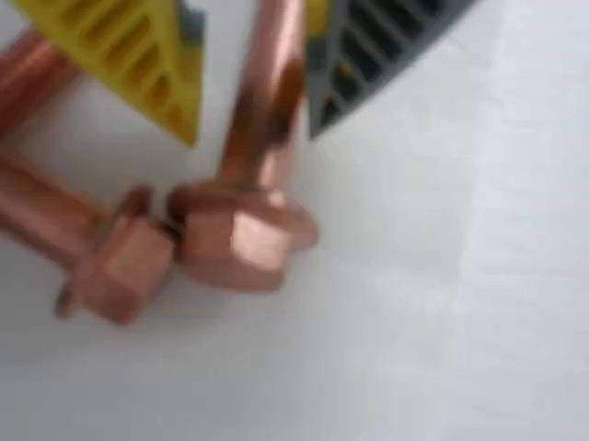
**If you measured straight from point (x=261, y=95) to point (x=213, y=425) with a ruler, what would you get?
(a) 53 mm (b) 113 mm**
(b) 113 mm

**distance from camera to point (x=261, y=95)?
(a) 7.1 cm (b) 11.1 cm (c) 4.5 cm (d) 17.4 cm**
(b) 11.1 cm

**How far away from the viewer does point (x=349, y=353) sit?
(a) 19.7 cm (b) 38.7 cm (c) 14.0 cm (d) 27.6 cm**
(c) 14.0 cm

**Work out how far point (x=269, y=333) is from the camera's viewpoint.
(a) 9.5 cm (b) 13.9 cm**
(b) 13.9 cm

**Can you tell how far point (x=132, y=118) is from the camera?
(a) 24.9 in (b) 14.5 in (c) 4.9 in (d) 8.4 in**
(c) 4.9 in

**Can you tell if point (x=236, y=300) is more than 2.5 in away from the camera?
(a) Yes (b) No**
(a) Yes

